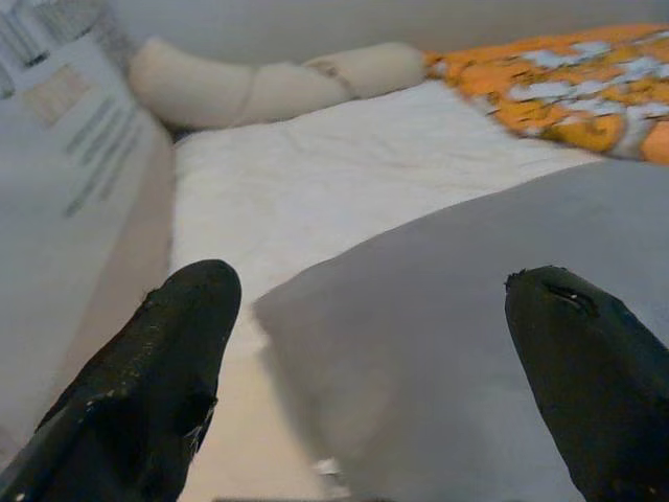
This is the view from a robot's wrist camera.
Camera-to-point at (596, 346) range? (Unit: cm) -> 7.0
Camera-to-point at (363, 362) range? (Unit: cm) -> 24.4
Camera-to-point at (401, 185) range? (Unit: cm) -> 68.0
Camera-to-point at (445, 279) range? (Unit: cm) -> 26.8
